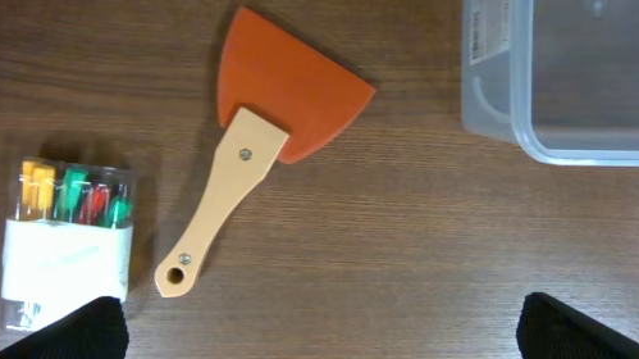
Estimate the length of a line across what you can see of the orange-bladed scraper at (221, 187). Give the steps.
True size ≈ 17.7 cm
Endpoints: (158, 288), (309, 47)
Apparent size = √((309 − 158)² + (288 − 47)²) = 284 px
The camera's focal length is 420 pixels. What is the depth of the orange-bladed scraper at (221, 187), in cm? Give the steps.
Depth = focal length × true size ÷ apparent size = 420 × 17.7 ÷ 284 = 26.2 cm
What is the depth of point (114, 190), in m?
0.253
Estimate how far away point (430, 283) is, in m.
0.281
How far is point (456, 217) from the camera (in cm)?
27.6
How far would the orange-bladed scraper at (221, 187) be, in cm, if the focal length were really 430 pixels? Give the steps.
Depth = focal length × true size ÷ apparent size = 430 × 17.7 ÷ 284 = 26.8 cm
